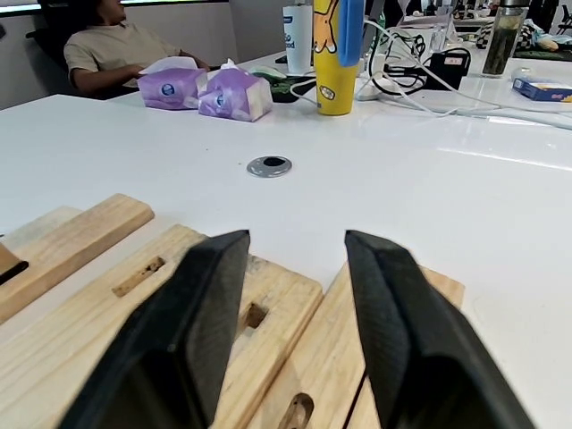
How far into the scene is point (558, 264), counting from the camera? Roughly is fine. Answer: about 20 cm
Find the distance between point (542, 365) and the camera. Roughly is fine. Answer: about 15 cm
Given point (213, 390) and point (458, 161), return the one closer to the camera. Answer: point (213, 390)
